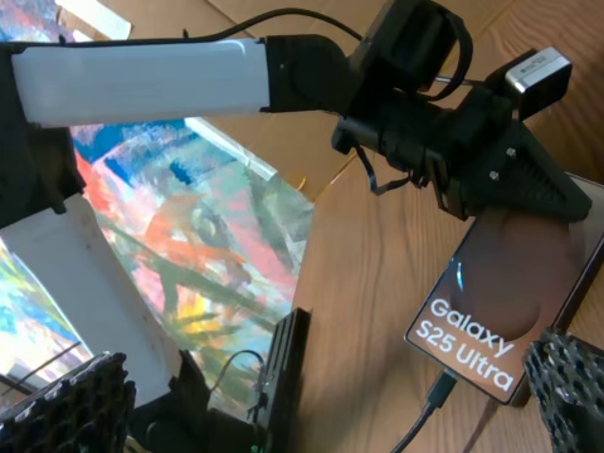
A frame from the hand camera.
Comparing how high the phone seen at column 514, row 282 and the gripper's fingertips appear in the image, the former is higher.
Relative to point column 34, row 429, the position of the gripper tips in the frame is higher.
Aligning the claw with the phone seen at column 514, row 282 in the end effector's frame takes 13.2 centimeters to the right and 7.5 centimeters down.
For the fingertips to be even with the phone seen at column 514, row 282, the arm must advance 15.8 centimeters.
